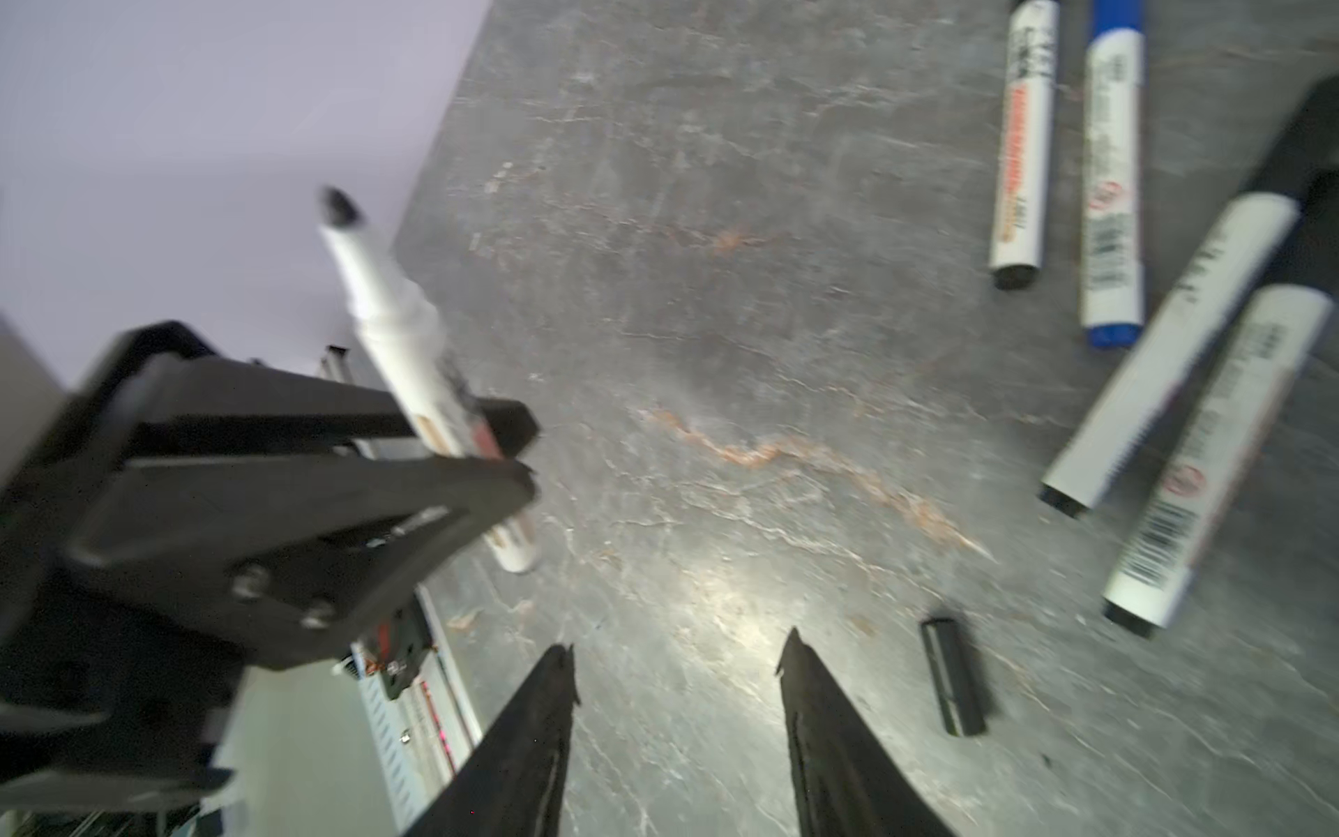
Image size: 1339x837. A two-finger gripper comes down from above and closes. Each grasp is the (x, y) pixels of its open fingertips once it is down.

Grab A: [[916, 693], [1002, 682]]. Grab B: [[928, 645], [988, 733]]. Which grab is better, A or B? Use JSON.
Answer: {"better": "A", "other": "finger_hits_object"}

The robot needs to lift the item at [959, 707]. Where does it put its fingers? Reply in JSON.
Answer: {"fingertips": [[903, 672], [1007, 669]]}

